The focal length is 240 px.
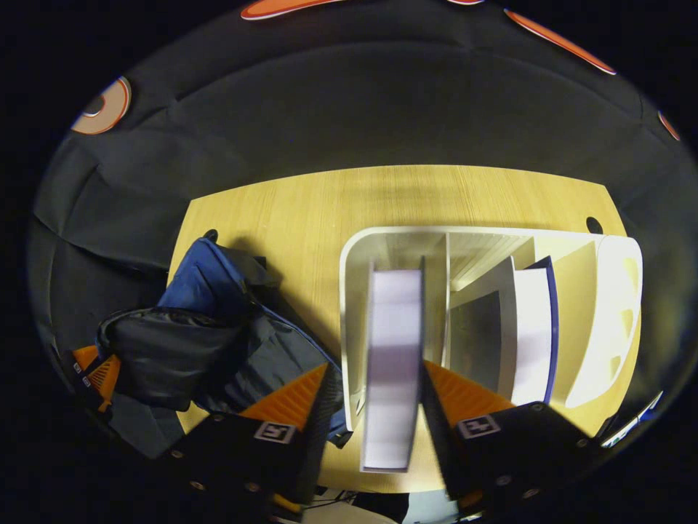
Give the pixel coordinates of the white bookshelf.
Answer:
(602, 320)

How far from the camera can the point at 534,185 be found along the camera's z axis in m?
0.327

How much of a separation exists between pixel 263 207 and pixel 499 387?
1.582 feet

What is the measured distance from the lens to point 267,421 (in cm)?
7.2

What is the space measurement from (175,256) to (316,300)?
1.373ft

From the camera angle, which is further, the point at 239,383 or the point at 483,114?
the point at 239,383

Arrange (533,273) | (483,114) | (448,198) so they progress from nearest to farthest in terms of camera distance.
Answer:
(533,273)
(483,114)
(448,198)

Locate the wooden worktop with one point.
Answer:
[307,211]

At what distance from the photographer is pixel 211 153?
1.029ft

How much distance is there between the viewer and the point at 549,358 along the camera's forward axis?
0.277 feet

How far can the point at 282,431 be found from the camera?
0.063 meters

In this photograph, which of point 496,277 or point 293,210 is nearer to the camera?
point 496,277

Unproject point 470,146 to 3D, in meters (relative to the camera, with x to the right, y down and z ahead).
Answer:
(0.191, -0.215, 0.300)

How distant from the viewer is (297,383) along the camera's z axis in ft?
0.385

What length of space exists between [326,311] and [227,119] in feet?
1.201

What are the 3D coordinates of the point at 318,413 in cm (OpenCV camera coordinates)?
(-1.6, 8.0, 8.9)

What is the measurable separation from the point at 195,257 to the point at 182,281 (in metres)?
0.051

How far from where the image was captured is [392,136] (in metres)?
0.304

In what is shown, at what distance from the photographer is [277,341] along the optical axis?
318 mm
